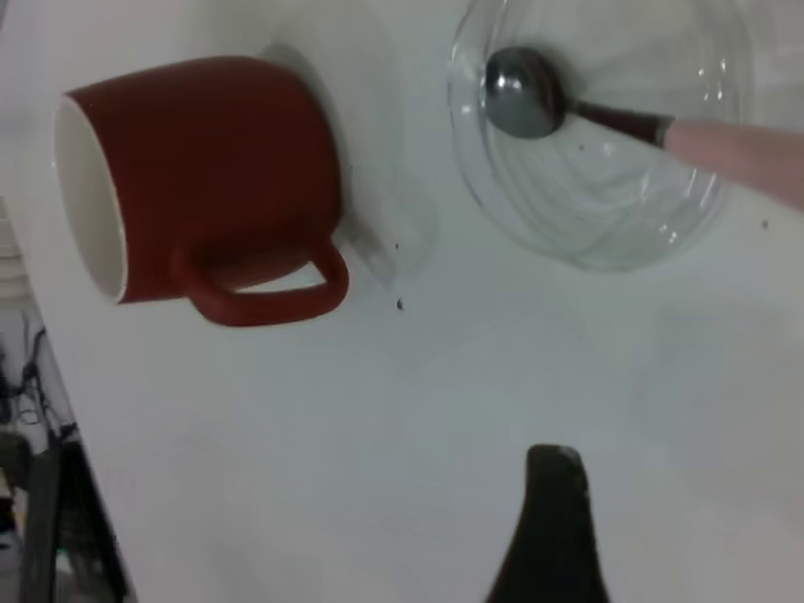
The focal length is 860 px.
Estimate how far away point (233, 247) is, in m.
0.320
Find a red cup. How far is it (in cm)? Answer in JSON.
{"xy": [199, 168], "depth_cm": 30.9}
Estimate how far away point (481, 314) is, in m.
0.300
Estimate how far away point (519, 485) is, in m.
0.308
